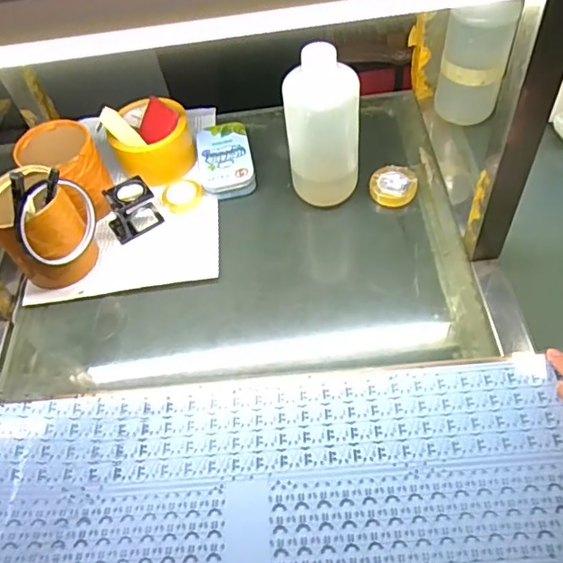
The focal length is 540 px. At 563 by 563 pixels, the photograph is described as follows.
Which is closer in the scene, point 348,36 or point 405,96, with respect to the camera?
point 405,96

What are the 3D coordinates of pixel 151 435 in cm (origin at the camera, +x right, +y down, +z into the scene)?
(-11.4, 13.5, 47.0)

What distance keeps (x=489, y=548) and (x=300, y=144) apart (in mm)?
396

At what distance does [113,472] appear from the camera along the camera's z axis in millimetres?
455

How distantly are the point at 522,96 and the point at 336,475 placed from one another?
12.67 inches

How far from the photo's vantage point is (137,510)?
0.436 meters

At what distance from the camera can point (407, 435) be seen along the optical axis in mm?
447

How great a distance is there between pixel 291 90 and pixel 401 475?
1.180ft

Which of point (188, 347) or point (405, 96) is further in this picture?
point (405, 96)

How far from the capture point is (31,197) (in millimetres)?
487

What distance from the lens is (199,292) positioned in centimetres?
55.9

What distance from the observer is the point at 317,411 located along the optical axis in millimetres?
467

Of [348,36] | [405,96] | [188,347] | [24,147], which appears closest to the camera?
[188,347]

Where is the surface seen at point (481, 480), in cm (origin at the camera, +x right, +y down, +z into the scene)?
(15.7, 15.5, 42.1)

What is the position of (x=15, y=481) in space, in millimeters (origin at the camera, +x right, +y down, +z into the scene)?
(-216, 163, 438)

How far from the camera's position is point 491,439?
43.9 cm

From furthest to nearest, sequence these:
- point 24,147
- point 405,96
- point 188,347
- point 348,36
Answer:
point 348,36 → point 405,96 → point 24,147 → point 188,347

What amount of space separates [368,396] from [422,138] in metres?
0.364

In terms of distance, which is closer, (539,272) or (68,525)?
(68,525)

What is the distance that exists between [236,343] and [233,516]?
16.1cm

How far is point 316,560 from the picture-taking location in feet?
1.312

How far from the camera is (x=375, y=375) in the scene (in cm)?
48.4

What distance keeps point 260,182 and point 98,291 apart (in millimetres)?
224
